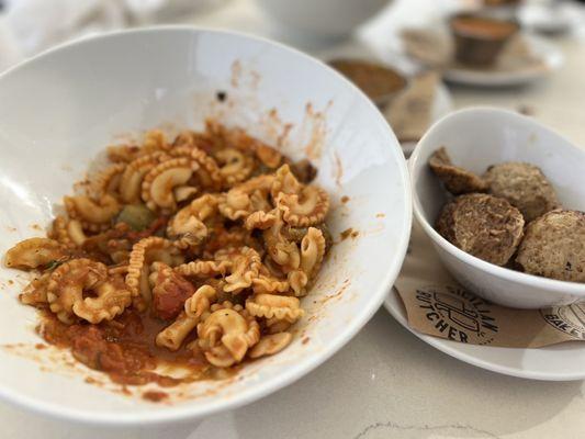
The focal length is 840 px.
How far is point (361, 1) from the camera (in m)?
1.030
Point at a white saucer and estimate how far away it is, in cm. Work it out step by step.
Pixel: (513, 75)
Edge pixels: (445, 79), (562, 55)
Apparent size = sqrt((562 - 445)**2 + (79 - 55)**2) = 119 px
Real size ~ 14.8 cm
Depth = focal length * real size / apparent size = 840 * 14.8 / 119 = 104.5 cm
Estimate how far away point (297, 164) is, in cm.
75.0
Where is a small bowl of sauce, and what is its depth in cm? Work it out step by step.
Pixel: (480, 38)
Edge pixels: (454, 42), (517, 31)
Apparent size = sqrt((517 - 454)**2 + (42 - 31)**2) = 64 px
Real size ~ 7.9 cm
Depth = focal length * real size / apparent size = 840 * 7.9 / 64 = 103.7 cm
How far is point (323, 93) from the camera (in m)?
0.743
